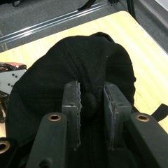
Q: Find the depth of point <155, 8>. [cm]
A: approx. 149.4 centimetres
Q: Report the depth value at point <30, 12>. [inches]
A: approx. 54.2 inches
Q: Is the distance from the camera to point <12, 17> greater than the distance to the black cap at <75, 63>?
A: yes
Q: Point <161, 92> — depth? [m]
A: approx. 0.440 metres
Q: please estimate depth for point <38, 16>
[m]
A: approx. 1.362 metres
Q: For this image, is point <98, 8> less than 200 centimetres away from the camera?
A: yes
